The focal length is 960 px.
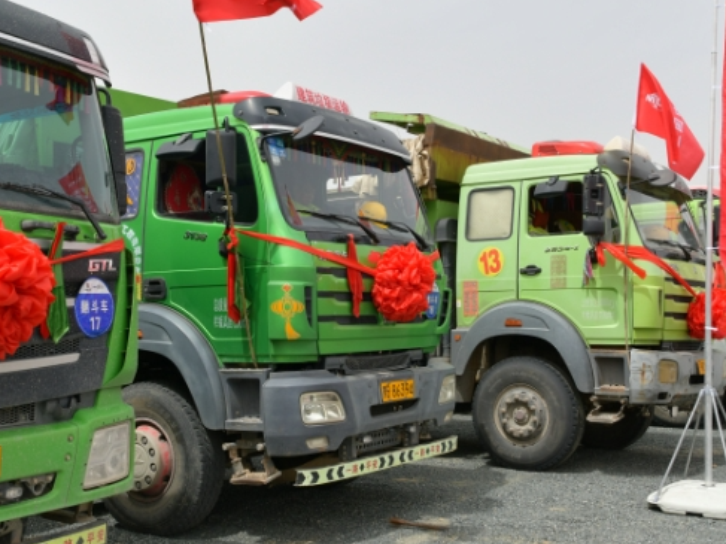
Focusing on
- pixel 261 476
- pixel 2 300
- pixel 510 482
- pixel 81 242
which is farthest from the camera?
pixel 510 482

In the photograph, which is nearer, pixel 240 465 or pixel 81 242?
pixel 81 242

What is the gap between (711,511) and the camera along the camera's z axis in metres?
6.00

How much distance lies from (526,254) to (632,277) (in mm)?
888

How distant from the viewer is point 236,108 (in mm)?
5474

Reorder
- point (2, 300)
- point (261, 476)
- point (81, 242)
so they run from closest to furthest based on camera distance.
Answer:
point (2, 300)
point (81, 242)
point (261, 476)

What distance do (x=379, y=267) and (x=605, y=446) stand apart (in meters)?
4.04

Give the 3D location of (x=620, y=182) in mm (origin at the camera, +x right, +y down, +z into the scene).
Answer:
(2000, -696, 7455)

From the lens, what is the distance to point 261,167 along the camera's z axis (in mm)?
5396

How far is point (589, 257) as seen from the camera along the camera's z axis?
737cm

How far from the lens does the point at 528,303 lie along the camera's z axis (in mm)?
7672

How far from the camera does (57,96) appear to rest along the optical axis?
13.4 feet

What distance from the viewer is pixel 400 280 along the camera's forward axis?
18.6ft

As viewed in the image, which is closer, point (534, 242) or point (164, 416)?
point (164, 416)

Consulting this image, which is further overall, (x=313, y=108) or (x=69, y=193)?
(x=313, y=108)

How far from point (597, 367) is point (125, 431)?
426 centimetres

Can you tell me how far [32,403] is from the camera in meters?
3.65

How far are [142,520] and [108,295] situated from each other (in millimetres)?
1981

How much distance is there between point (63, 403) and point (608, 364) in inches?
182

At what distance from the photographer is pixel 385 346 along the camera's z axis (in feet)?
19.3

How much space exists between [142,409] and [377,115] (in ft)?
12.5

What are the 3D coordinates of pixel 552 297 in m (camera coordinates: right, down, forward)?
(1.48, 0.20, 7.57)

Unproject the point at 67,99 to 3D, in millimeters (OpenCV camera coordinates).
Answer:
(-1281, -751, 4150)
